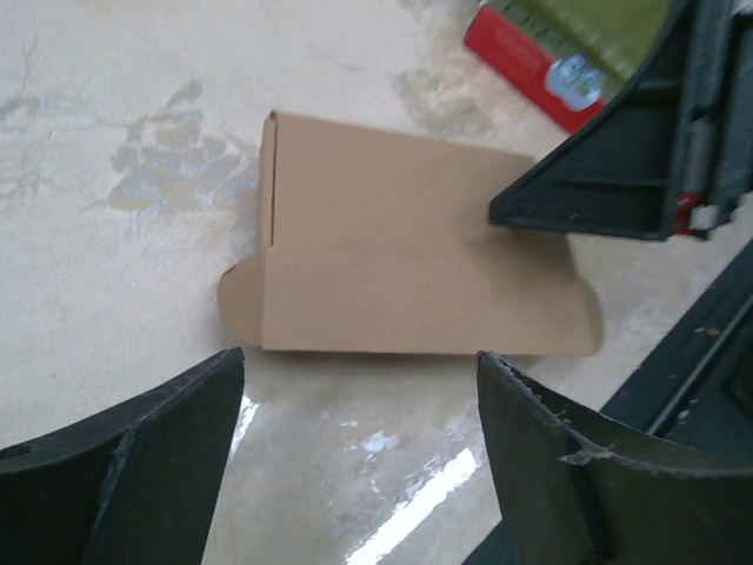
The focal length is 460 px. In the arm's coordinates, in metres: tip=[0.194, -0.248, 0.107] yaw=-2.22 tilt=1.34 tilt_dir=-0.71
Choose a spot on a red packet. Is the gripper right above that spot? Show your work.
Red packet: pixel (530, 60)
Spot straight below the gripper: (312, 425)
Gap right in the picture ≈ 0.165 m
Gap up in the picture ≈ 0.316 m
Picture right, in the arm's axes = (cos(yaw), sin(yaw)) = (cos(-2.22), sin(-2.22)) = (-0.605, -0.797)
Picture up, in the arm's axes = (-sin(yaw), cos(yaw)) = (0.797, -0.605)
Move = gap right × picture right + gap up × picture up = 0.165 × (-0.605, -0.797) + 0.316 × (0.797, -0.605) = (0.152, -0.323) m
Goal = tip + move = (0.194, -0.248) + (0.152, -0.323) = (0.346, -0.571) m
Distance to move = √(0.152² + (-0.323)²) = 0.357 m
Lined up (within 0.02 m)? 0.357 ≥ 0.02, so no
